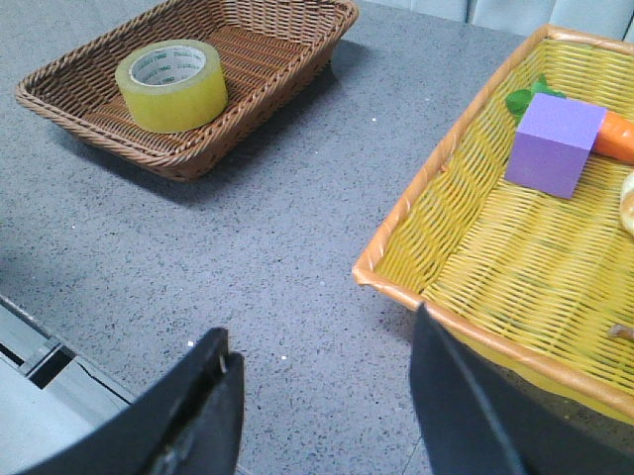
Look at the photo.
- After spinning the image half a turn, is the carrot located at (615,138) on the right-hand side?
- no
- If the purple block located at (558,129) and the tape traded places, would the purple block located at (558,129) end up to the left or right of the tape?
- left
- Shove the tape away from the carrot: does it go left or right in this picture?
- left
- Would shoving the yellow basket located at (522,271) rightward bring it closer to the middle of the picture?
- no
